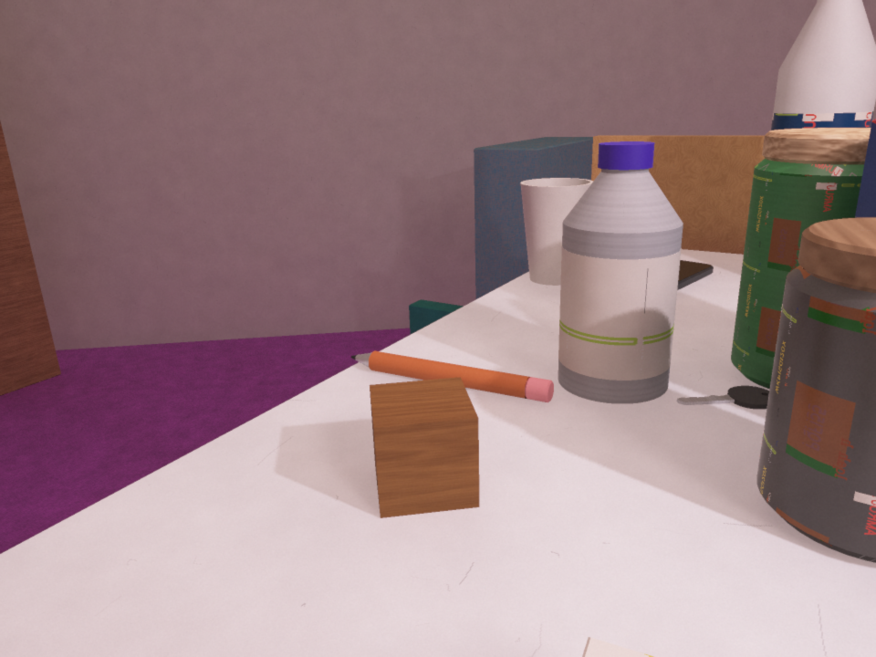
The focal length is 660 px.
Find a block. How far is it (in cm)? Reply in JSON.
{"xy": [424, 446], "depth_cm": 27.7}
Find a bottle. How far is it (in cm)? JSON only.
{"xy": [619, 282], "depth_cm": 35.9}
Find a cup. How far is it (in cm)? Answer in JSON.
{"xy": [547, 223], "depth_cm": 60.2}
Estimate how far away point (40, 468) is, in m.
2.021
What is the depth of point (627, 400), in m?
0.381
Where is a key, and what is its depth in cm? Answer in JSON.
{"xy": [734, 396], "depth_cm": 38.0}
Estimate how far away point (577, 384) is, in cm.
39.2
